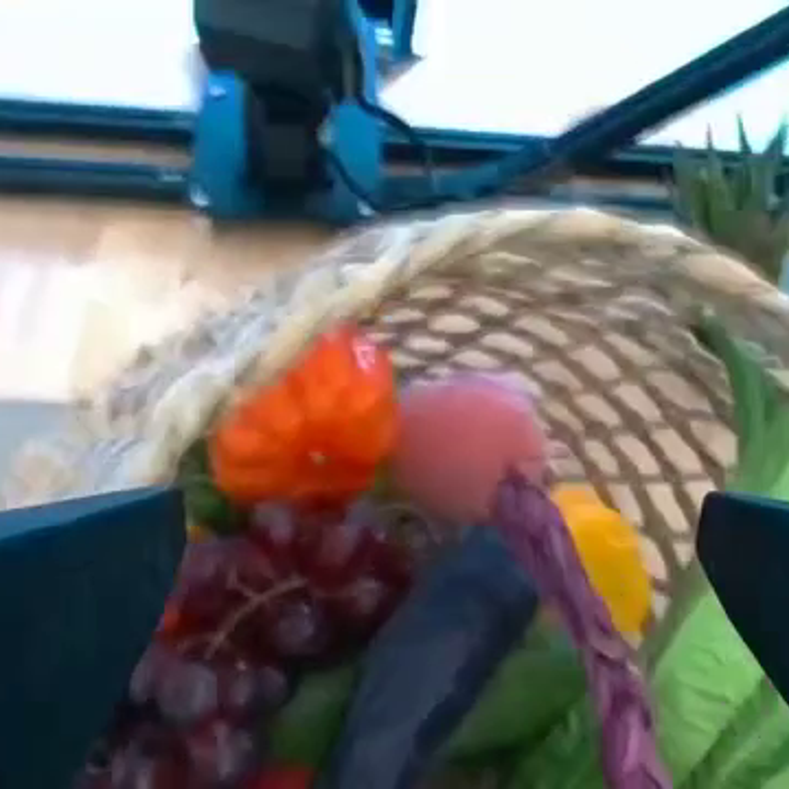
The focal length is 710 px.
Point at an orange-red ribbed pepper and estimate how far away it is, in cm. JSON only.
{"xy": [312, 421], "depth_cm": 24.4}
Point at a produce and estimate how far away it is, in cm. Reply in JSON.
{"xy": [329, 546], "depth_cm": 23.5}
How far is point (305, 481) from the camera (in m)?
0.252
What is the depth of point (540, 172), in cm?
46.7
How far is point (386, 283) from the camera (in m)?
0.175
